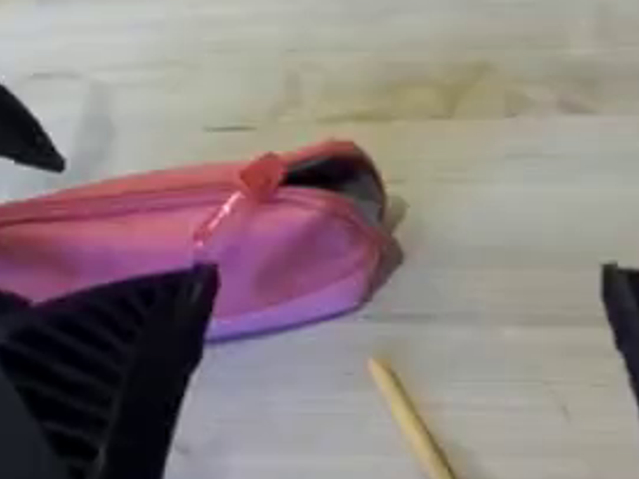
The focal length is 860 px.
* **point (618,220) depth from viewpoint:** 46.2 centimeters
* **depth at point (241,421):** 47.5 centimeters
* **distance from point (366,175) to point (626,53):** 18.8 centimeters
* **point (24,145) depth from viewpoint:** 51.0 centimeters
